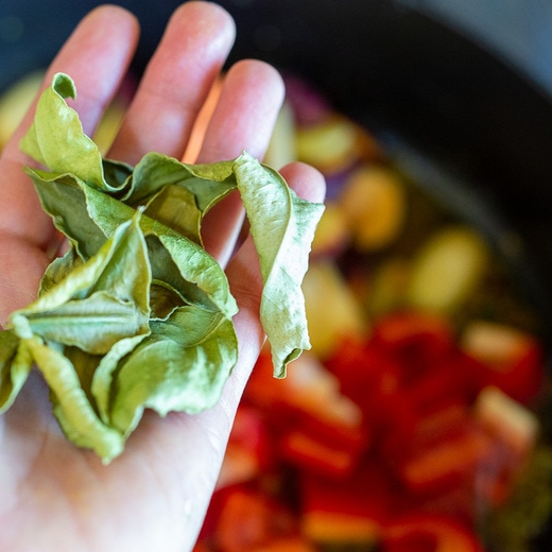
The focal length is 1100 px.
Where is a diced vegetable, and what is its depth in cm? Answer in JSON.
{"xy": [373, 206], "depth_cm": 35.8}
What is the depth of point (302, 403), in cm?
32.0
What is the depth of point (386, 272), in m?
0.359
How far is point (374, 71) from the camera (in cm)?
37.0
